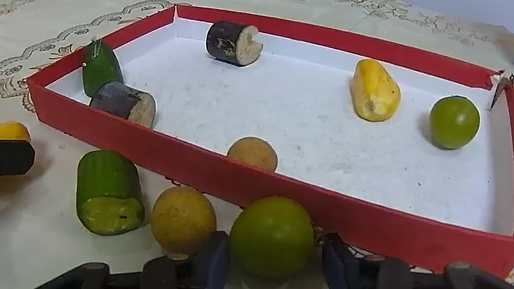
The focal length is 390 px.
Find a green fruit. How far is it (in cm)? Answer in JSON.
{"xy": [272, 236], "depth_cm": 13.1}
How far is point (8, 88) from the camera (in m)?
0.28
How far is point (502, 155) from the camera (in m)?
0.23
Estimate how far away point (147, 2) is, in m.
0.49
